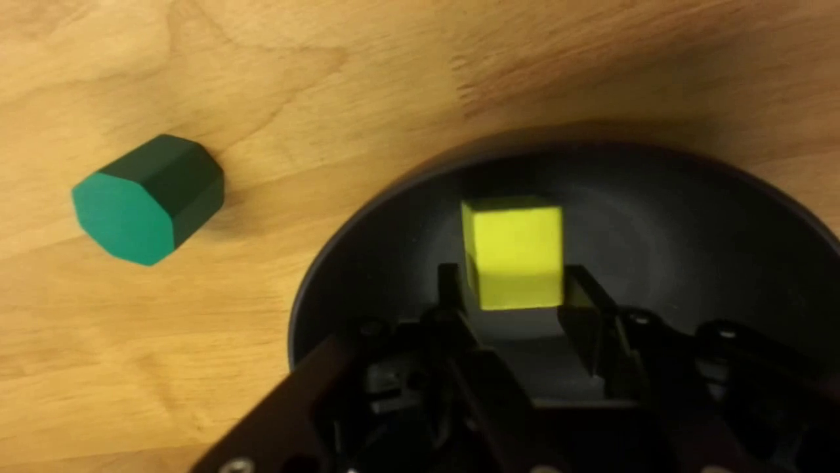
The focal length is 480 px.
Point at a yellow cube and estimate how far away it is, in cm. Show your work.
Position in the image: (520, 256)
Endpoints: (511, 197), (516, 309)
Span in the image = sqrt((516 - 511)^2 + (309 - 197)^2) = 112 px
Physical span ≈ 3.8 cm
Distance = focal length * physical span / span in the image = 480 * 3.8 / 112 = 16.3 cm
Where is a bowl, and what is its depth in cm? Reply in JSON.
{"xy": [613, 236], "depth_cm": 19.1}
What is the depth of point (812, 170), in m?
0.169
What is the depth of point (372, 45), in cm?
16.8
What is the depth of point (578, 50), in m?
0.159
